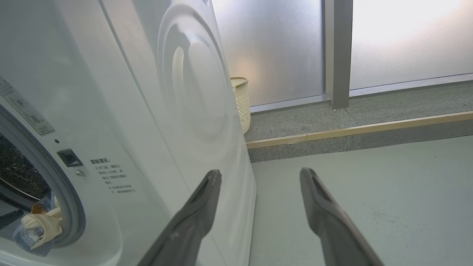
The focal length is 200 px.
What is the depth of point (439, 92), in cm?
107.2
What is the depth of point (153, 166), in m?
0.226
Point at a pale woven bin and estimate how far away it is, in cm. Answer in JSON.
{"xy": [240, 82], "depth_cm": 94.3}
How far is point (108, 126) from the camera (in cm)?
18.6
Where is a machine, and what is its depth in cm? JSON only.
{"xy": [120, 127], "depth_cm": 18.9}
